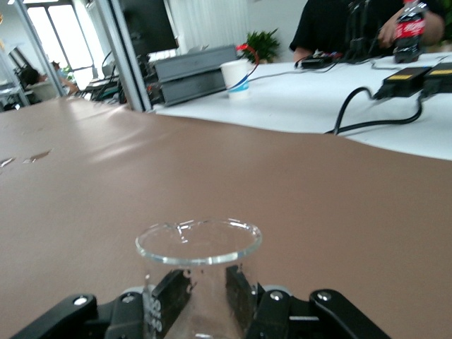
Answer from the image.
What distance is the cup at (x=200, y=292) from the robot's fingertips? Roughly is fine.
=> 0.06 m
